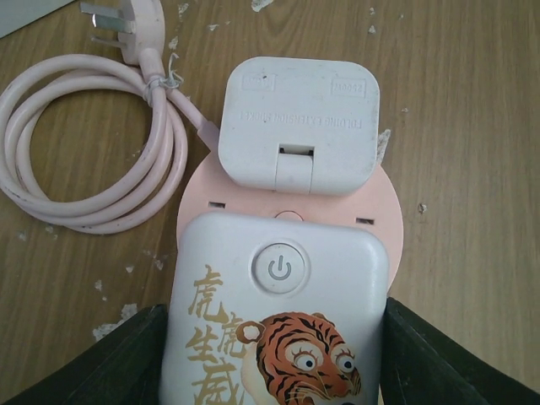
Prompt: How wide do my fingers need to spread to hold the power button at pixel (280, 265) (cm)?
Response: 1.3cm

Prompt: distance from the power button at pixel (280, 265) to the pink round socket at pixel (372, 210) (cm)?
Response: 7.6cm

